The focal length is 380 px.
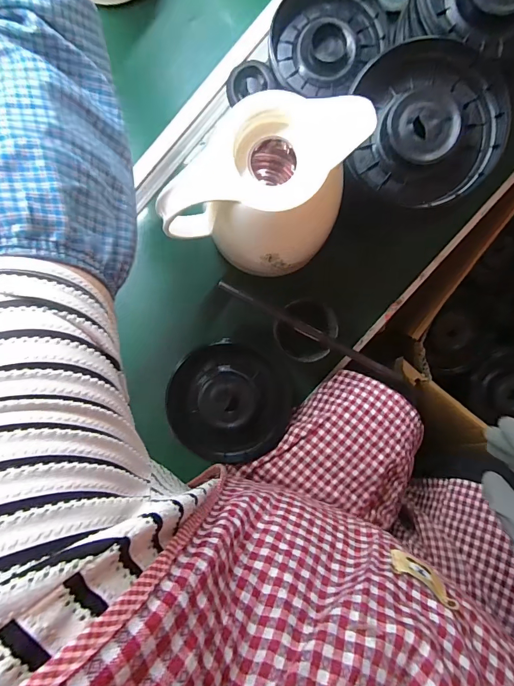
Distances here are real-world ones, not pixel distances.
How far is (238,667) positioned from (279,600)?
0.131 ft

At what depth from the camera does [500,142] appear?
33.2 cm

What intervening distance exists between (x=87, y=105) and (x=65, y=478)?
0.252 m

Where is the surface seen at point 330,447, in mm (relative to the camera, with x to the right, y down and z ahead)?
(84, 118, 429)

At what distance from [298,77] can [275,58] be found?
0.121 ft

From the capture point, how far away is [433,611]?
231mm

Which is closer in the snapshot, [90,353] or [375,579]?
[90,353]

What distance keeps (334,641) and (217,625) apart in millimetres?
60

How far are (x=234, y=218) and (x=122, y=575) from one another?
0.850 feet

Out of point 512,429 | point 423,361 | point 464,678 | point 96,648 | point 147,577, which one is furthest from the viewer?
point 423,361

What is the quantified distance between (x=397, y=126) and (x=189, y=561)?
366 millimetres

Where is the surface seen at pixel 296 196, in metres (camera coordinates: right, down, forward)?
(0.031, -0.116, 0.299)

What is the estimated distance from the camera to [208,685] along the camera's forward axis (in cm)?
15.8

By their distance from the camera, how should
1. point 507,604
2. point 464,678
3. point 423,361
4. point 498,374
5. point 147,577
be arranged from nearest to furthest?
point 147,577, point 464,678, point 507,604, point 423,361, point 498,374

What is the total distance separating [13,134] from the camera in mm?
220

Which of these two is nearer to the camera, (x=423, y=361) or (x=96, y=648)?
(x=96, y=648)

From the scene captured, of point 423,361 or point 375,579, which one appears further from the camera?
point 423,361

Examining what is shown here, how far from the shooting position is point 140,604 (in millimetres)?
148

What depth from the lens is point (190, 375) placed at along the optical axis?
1.475 ft

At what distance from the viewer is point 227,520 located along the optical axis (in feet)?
0.772

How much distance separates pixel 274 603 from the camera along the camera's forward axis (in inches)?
8.33

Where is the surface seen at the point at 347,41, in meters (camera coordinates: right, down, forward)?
(0.108, -0.360, 0.451)

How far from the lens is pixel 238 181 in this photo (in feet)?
0.989
